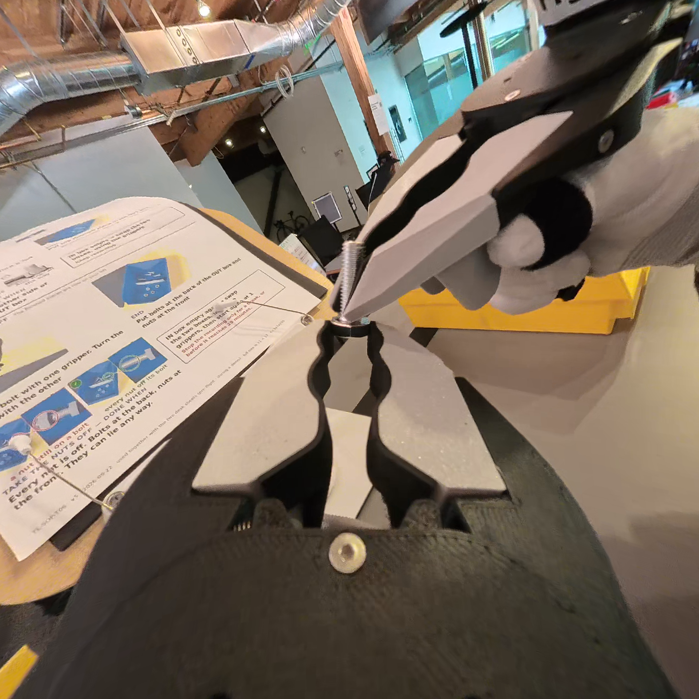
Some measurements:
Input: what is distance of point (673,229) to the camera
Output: 0.137 m
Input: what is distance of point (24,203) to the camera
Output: 3.029 m
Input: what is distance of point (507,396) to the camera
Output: 0.326 m
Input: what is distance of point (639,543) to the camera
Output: 0.192 m
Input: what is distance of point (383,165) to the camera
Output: 2.373 m
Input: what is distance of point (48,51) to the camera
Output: 2.653 m
